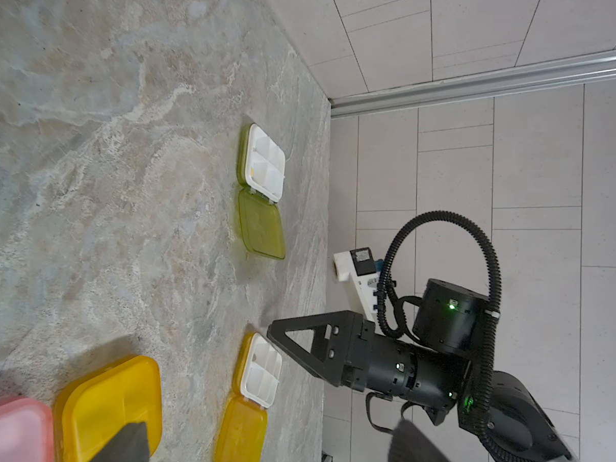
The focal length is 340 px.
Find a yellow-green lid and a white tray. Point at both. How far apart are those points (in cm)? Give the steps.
Yellow-green lid: pixel (260, 219), depth ≈ 41.1 cm
White tray: pixel (263, 153), depth ≈ 39.9 cm
Offset in the image plane ≈ 7.1 cm
Depth offset = 41.1 - 39.9 = 1.2 cm
Total distance = √(offset in the image plane² + depth offset²) = √(7.1² + 1.2²) = 7.2 cm
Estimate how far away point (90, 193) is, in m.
0.217
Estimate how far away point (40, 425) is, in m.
0.176
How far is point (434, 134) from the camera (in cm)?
67.3
